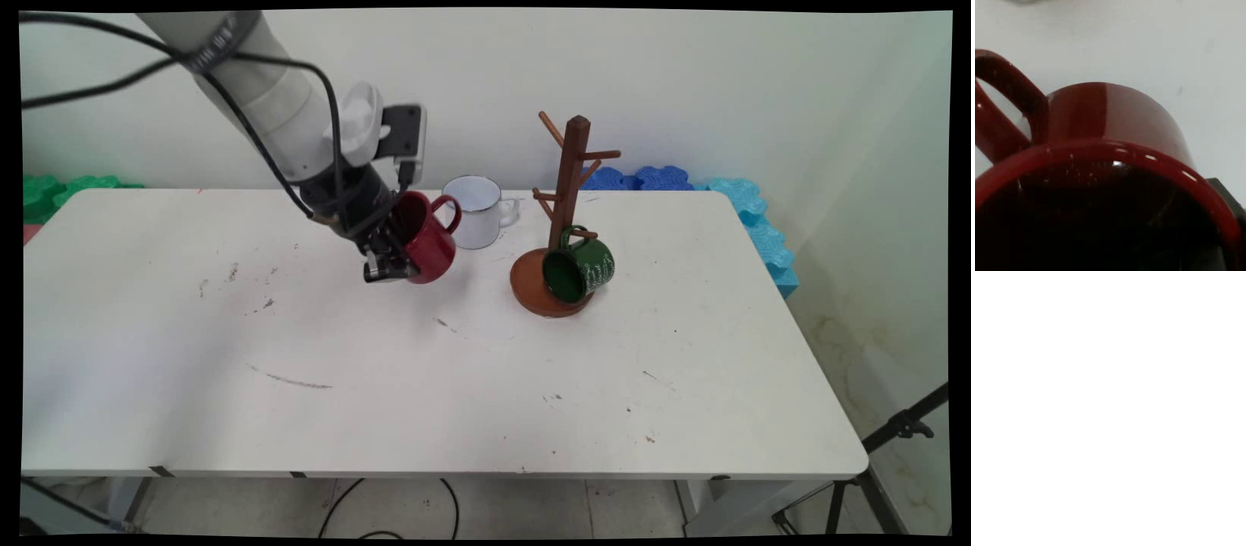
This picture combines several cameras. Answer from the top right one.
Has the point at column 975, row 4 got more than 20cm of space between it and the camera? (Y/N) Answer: Y.
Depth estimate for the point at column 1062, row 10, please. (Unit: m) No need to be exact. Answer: About 0.37m.
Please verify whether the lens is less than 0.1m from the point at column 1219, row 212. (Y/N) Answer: N.
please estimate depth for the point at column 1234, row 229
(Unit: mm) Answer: About 140mm.
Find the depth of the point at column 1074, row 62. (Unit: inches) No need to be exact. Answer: About 15in.
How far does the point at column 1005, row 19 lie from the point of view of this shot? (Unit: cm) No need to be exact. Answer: About 38cm.
